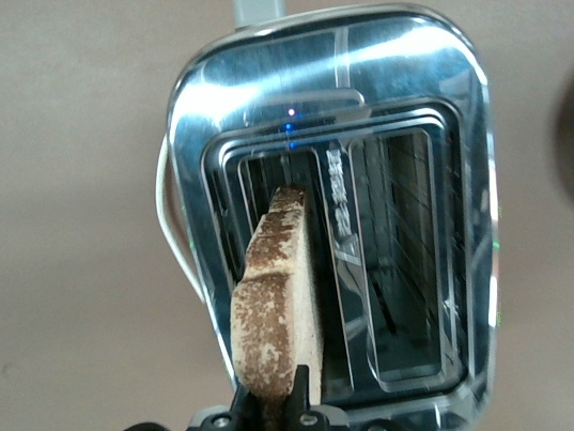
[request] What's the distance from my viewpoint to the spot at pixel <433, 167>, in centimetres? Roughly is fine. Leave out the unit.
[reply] 19
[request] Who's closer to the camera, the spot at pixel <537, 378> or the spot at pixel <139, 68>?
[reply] spot at pixel <139, 68>
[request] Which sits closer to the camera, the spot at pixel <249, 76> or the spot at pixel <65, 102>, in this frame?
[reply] spot at pixel <249, 76>
